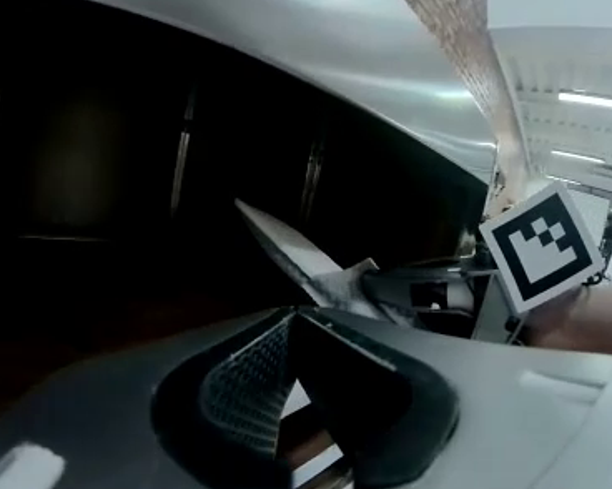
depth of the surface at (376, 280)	0.237 meters.
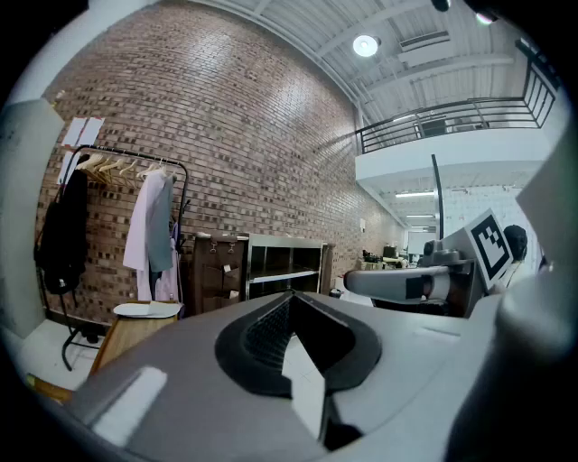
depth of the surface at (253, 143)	1.332 meters.
